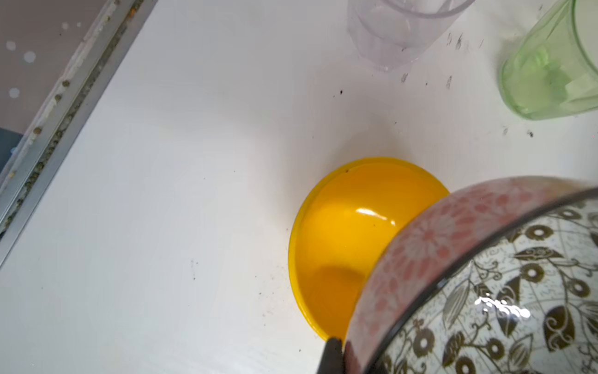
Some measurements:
how far between point (29, 65) and point (41, 35)
(Unit: cm)
About 2.4 cm.
how far between point (214, 244) and point (514, 89)
(Unit: cm)
About 25.9 cm.
how far between point (79, 309) and point (412, 363)
(Unit: cm)
About 22.7 cm.
Camera-to-point (41, 35) range? (Unit: cm)
About 27.5 cm.
Point (214, 244) is how far from the camera? (Unit: cm)
About 24.4 cm.
